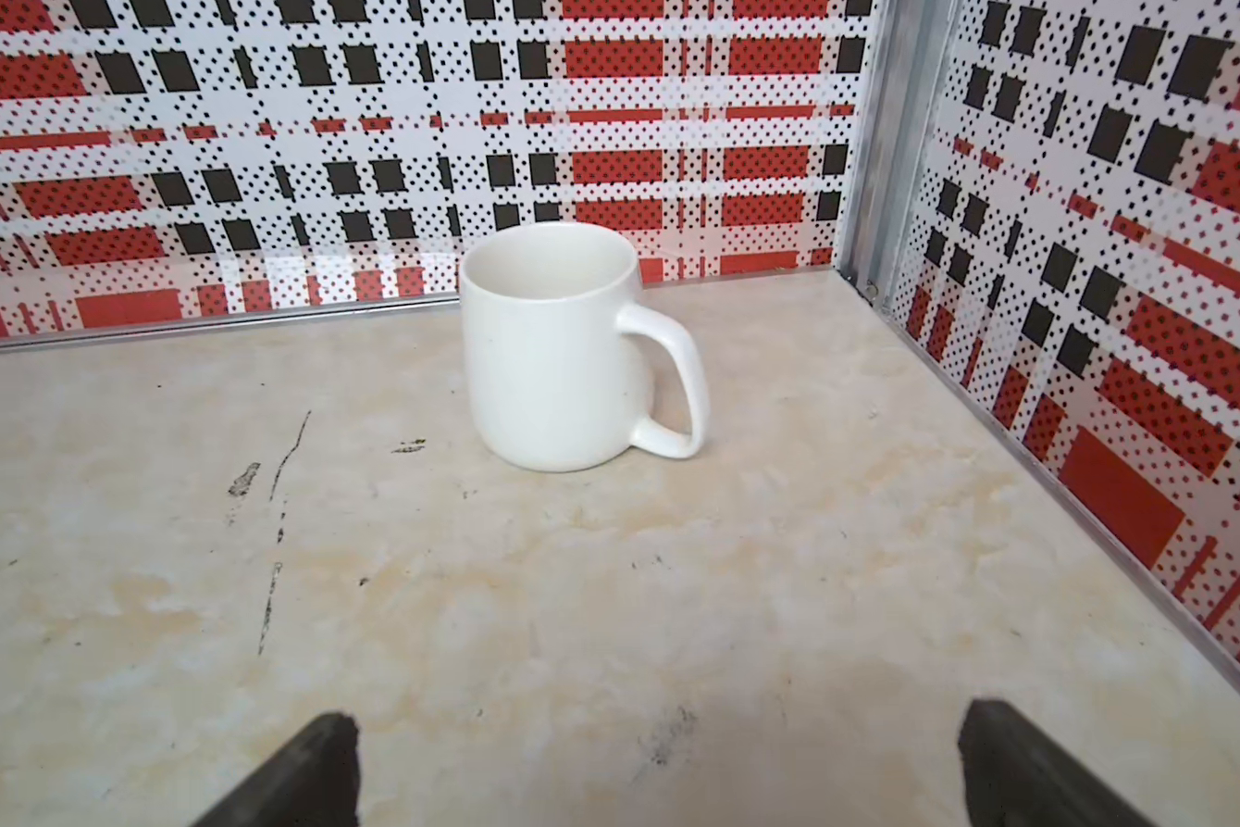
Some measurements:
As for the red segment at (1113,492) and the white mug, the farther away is the red segment.
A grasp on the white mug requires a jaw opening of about 4 in.
